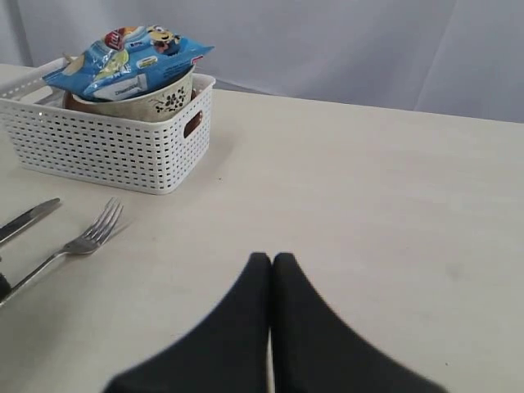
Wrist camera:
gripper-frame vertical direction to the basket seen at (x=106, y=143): down
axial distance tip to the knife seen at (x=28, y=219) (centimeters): 27
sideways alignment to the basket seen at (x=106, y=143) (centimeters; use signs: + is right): -16
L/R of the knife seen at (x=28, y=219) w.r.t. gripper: left
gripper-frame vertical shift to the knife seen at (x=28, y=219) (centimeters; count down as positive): 10
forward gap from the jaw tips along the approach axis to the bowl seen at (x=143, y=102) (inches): 11
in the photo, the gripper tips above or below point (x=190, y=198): below
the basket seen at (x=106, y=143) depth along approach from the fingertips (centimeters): 30
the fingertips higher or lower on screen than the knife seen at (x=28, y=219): lower
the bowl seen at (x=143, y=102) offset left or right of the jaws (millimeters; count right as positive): -110
